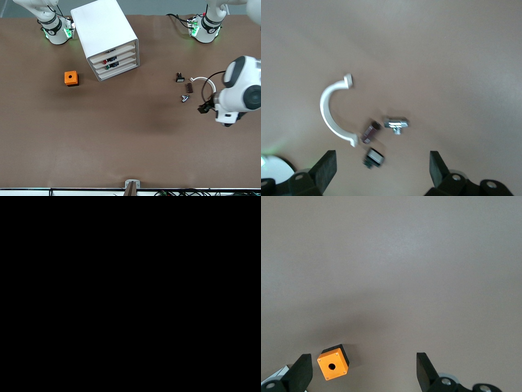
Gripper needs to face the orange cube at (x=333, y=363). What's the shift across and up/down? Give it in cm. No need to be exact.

left 12 centimetres; down 21 centimetres

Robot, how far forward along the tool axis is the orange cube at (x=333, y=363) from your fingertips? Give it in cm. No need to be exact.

37 centimetres

